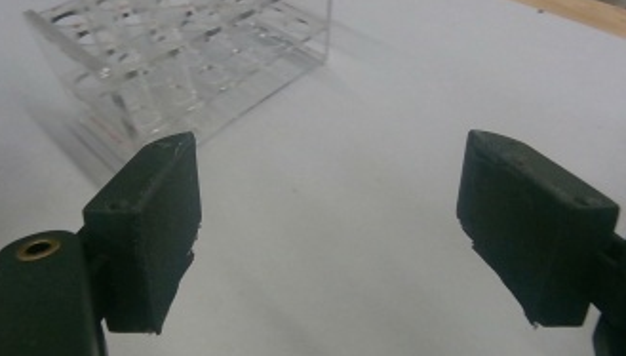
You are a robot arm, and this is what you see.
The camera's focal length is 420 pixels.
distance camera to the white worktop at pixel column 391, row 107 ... 10.6 inches.
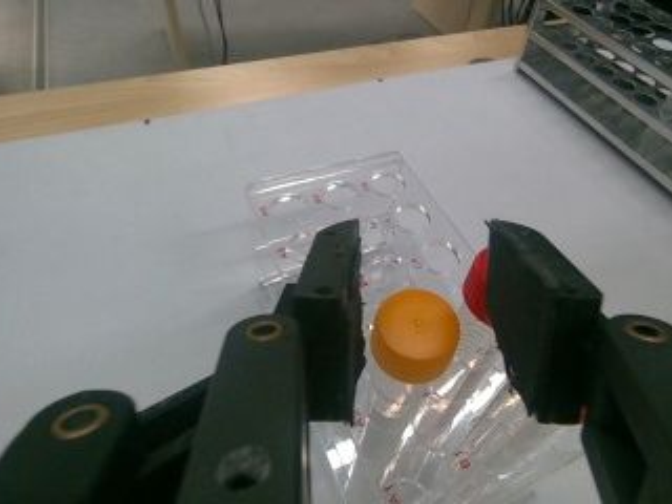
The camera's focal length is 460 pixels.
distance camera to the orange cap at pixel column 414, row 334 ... 4.1 inches.
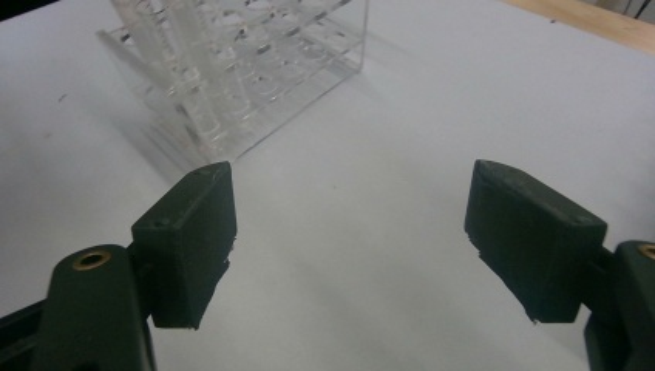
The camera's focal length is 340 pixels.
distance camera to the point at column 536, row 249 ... 3.0 inches.
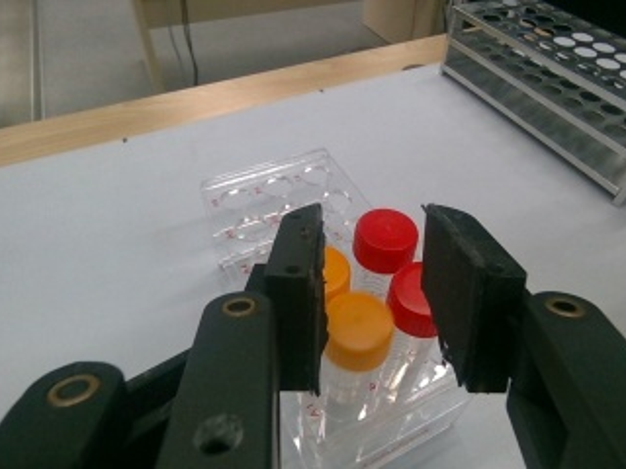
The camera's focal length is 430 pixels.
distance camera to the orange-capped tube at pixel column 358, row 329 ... 4.8 inches.
